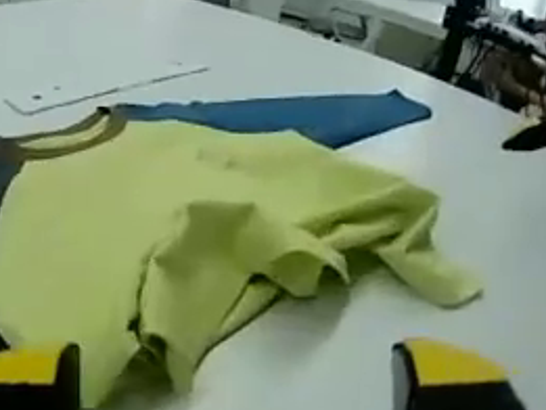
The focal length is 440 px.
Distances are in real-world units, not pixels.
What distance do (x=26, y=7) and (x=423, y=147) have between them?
85.8 cm

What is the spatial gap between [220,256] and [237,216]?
25 mm

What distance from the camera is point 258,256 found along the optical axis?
9.98 inches

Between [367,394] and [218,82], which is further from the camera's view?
[218,82]

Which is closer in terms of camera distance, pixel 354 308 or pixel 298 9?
pixel 354 308

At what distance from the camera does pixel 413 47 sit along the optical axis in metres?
2.27

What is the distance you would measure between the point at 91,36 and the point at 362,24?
296.5 centimetres

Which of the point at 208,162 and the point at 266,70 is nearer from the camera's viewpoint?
the point at 208,162

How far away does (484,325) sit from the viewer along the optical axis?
0.28m

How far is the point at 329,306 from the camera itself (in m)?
0.27

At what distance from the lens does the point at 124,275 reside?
243 mm

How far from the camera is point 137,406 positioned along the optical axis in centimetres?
18.4

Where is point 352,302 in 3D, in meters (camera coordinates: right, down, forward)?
(0.052, 0.063, 0.277)

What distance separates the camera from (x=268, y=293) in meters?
0.26

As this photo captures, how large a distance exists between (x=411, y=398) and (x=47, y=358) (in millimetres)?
88

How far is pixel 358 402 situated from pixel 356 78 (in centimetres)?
60.6

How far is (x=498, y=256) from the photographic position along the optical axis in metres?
0.35

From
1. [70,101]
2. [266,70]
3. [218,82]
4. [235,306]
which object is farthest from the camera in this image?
[266,70]

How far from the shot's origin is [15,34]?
0.61 metres

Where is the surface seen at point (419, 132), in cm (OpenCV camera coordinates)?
(19.7, -9.3, 56.2)

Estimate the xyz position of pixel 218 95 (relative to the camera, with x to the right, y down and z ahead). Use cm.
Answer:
(-6.6, -13.4, 52.7)

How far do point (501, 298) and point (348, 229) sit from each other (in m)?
0.14

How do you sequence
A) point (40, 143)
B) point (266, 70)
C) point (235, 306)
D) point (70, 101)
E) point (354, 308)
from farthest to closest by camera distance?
point (266, 70)
point (70, 101)
point (40, 143)
point (354, 308)
point (235, 306)
